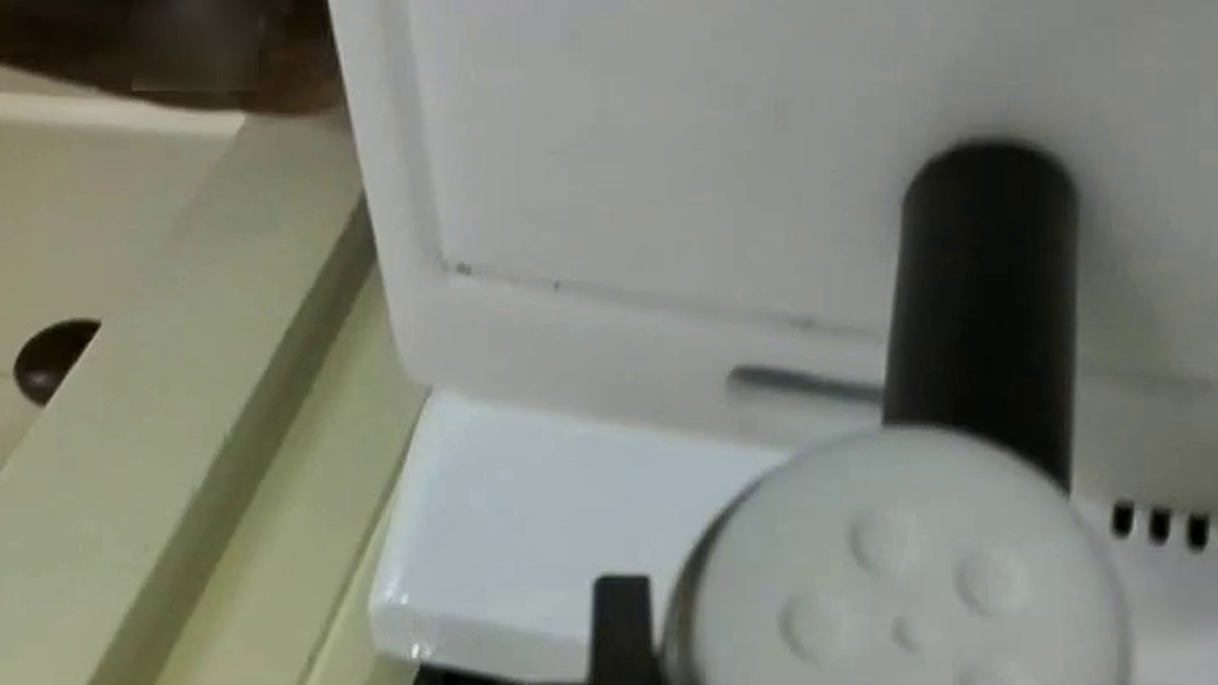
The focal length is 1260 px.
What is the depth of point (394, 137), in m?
0.340
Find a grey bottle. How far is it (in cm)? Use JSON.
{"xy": [903, 651], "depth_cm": 12.4}
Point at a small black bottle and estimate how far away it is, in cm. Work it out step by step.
Pixel: (989, 298)
Edge pixels: (892, 309), (1074, 314)
Span in the image = √((1074 − 892)² + (314 − 309)²) = 182 px
True span ≈ 3.8 cm
Distance from the camera = focal length × true span ÷ span in the image = 1260 × 3.8 ÷ 182 = 26.3 cm
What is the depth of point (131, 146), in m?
0.900
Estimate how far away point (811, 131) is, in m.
0.305
